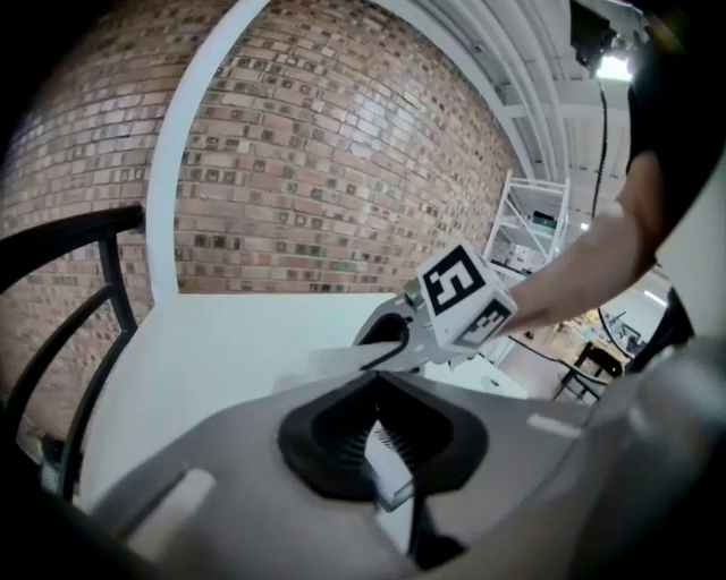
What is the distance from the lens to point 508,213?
1.29m

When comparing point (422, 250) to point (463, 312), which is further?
point (422, 250)

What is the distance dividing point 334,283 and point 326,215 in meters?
0.33

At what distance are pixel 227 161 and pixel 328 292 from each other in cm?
71.1

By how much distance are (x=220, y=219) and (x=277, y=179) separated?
260mm

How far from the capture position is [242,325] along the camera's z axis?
307 millimetres

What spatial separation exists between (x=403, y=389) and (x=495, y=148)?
1914 mm

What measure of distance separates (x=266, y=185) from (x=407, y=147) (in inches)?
27.82

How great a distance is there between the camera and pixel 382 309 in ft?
0.77

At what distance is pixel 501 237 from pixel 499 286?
209.1 cm

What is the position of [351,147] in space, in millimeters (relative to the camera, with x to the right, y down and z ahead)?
(-69, -600, 613)

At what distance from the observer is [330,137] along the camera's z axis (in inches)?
21.95

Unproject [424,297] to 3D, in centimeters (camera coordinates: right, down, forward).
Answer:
(5.4, 1.0, 15.4)

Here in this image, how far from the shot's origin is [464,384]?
0.31m

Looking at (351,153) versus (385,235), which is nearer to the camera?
(351,153)

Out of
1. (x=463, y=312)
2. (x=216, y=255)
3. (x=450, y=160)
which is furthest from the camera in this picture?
(x=450, y=160)

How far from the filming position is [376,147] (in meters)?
0.66

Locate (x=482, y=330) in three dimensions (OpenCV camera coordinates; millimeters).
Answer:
(94, 36, 121)

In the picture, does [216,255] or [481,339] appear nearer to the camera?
[481,339]

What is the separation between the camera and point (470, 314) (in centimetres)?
10.8

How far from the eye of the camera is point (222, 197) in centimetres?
46.7

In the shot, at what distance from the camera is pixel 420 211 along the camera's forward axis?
36.55 inches

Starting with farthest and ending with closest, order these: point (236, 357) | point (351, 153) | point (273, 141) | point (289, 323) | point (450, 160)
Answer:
point (450, 160)
point (351, 153)
point (273, 141)
point (289, 323)
point (236, 357)
